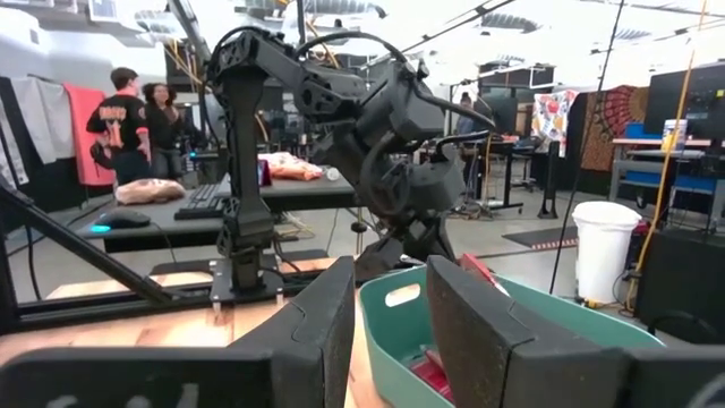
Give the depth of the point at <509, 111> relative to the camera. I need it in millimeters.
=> 4157 mm.
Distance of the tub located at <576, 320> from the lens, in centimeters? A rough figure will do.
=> 38 cm.
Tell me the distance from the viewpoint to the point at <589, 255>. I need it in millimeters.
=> 2266 mm.
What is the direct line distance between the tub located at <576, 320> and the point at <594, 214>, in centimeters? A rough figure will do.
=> 226 cm.
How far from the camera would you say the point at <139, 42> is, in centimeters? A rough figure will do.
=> 462 cm.
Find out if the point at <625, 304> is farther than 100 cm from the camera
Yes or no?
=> Yes.
